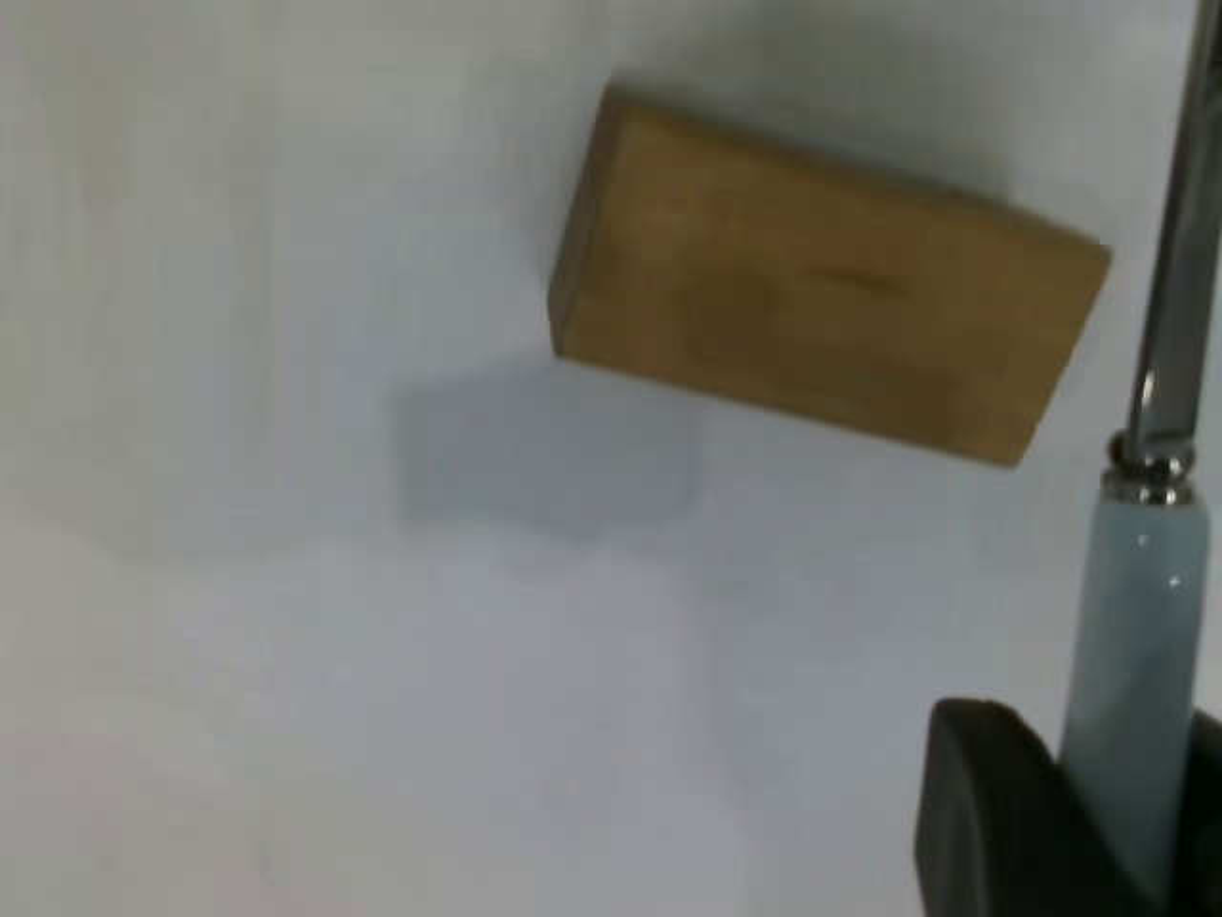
At its longest, the wooden block measures roughly 67 mm.
The true width of the wooden block is 31 mm.
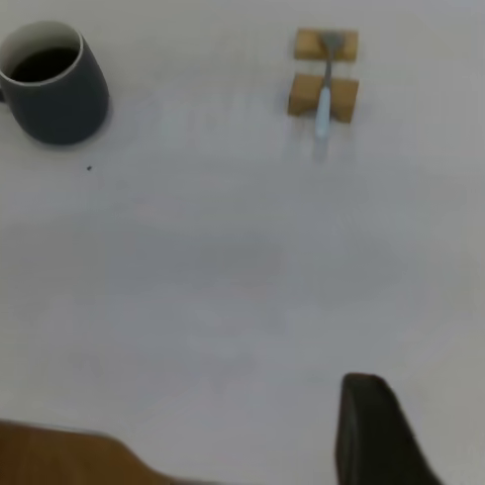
The true width of the cup is 88 mm.
